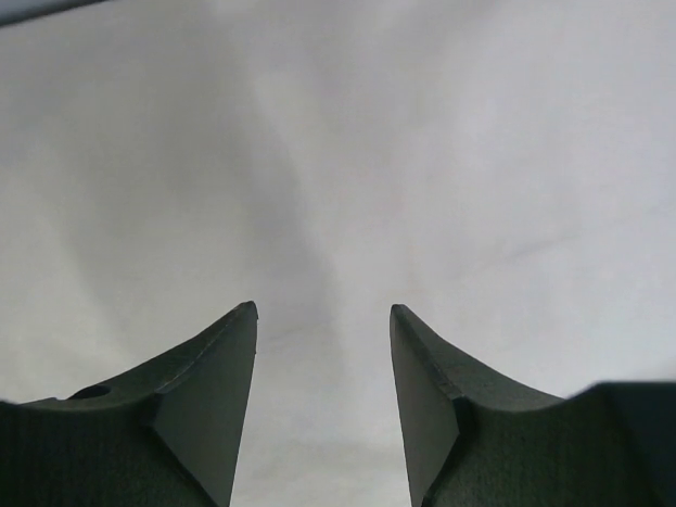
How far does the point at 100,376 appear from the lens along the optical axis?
0.674 ft

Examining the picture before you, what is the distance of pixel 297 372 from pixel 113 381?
154 millimetres

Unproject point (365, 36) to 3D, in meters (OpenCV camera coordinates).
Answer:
(0.013, -0.104, 0.204)

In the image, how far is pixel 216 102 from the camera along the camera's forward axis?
0.194 m

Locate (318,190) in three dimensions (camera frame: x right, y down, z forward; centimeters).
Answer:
(-1.0, -3.1, 21.3)

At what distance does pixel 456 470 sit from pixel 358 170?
16.9 centimetres

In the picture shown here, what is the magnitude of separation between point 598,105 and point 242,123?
0.201 metres

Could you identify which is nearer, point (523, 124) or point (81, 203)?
point (81, 203)

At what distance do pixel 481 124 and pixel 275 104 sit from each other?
0.359ft

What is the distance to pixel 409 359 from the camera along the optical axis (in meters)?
0.106

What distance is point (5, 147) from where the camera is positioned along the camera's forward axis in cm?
17.9

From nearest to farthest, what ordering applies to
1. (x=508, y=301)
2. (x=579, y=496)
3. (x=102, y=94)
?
(x=579, y=496)
(x=102, y=94)
(x=508, y=301)

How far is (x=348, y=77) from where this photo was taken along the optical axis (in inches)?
8.09

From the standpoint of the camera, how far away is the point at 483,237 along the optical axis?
0.241 metres

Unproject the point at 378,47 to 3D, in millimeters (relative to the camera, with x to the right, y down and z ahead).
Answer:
(20, -100, 206)

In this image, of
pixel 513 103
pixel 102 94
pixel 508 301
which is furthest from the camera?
pixel 508 301

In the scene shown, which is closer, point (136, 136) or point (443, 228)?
point (136, 136)

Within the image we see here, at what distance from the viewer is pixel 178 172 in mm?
195

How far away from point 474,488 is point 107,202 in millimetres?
188

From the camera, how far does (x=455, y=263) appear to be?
0.786ft

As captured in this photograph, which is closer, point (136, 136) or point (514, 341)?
point (136, 136)

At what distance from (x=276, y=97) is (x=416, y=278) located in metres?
0.118

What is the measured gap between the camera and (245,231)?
20.8 centimetres
